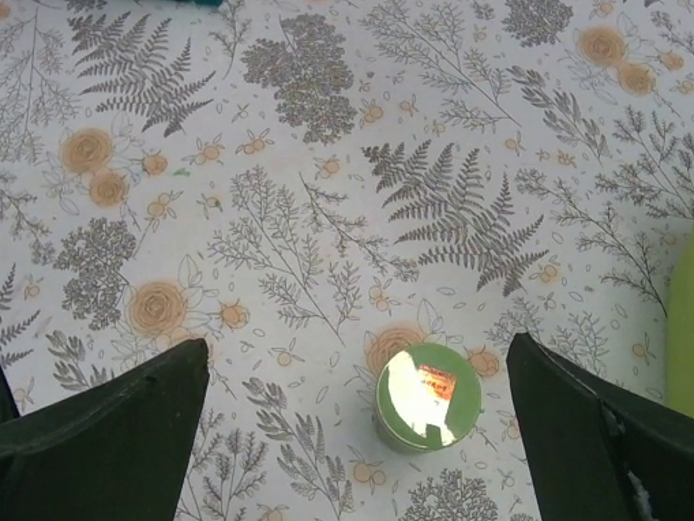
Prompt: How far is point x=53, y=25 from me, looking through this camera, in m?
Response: I'd estimate 0.471 metres.

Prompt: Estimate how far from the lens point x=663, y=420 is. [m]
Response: Estimated at 0.086 metres.

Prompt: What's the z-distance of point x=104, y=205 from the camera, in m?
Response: 0.406 metres.

